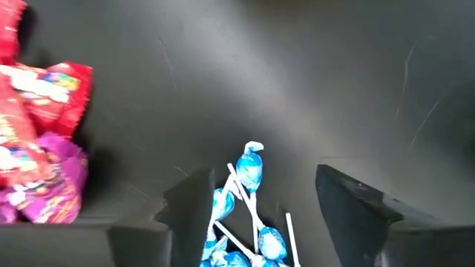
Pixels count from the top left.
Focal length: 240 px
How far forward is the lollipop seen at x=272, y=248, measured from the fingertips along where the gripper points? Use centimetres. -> Around 3.7 cm to go.
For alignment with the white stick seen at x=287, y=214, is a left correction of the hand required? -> no
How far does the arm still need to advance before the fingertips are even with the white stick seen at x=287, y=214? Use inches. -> Still 2.0 in.
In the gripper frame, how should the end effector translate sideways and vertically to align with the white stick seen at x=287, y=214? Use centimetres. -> You'd move 2.4 cm right and 6.2 cm down.
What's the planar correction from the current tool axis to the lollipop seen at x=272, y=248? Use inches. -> Move the gripper 0.5 in right and 3.2 in down.
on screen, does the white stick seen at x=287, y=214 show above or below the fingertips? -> The white stick seen at x=287, y=214 appears below the fingertips in the photo.
